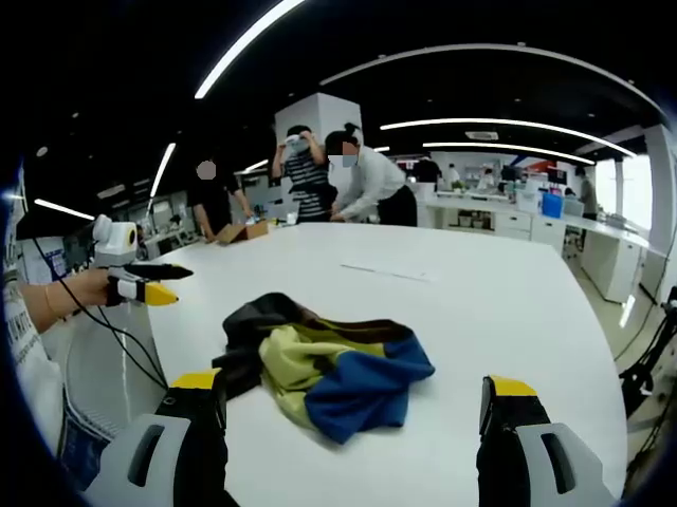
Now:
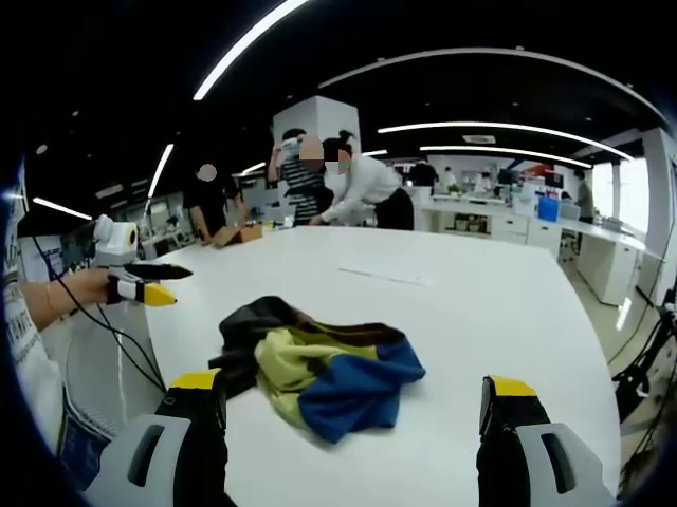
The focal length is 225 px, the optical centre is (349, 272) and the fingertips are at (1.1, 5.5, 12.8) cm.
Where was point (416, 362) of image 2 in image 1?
[425, 360]
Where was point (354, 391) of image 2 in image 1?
[361, 390]
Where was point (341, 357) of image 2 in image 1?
[348, 355]
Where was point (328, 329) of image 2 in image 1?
[334, 325]
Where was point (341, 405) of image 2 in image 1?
[347, 404]
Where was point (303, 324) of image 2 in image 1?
[308, 321]
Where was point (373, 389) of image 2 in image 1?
[381, 387]
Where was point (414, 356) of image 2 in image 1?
[422, 353]
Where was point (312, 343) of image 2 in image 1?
[319, 341]
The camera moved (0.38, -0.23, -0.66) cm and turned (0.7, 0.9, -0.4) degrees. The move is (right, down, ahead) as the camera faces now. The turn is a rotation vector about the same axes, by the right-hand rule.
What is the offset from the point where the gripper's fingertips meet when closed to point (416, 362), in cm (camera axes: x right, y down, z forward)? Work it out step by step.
In image 1: (425, 360)
Lens distortion: small
Corrected for the turn = (425, 360) rotated by (-0.7, -0.9, 0.4) degrees = (421, 363)
Parallax in x = 421 - 416 = 5 px, too small to triangulate
Depth ≈ 27.1 cm
Right of the camera ≈ 8.8 cm
Down from the camera ≈ 12.0 cm
From the fingertips = (right, down, depth) - fingertips = (8.8, 12.0, 27.1) - (1.1, 5.5, 12.8) = (7.7, 6.5, 14.3) cm
Between the fingers? no
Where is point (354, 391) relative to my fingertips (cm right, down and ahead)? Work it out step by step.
In image 1: (361, 390)
Lens distortion: small
Corrected for the turn = (361, 390) rotated by (-0.7, -0.9, 0.4) degrees = (357, 394)
Parallax in x = 357 - 354 = 3 px, too small to triangulate
Depth ≈ 22.5 cm
Right of the camera ≈ 0.6 cm
Down from the camera ≈ 13.3 cm
From the fingertips = (right, down, depth) - fingertips = (0.6, 13.3, 22.5) - (1.1, 5.5, 12.8) = (-0.5, 7.8, 9.7) cm
Between the fingers? no
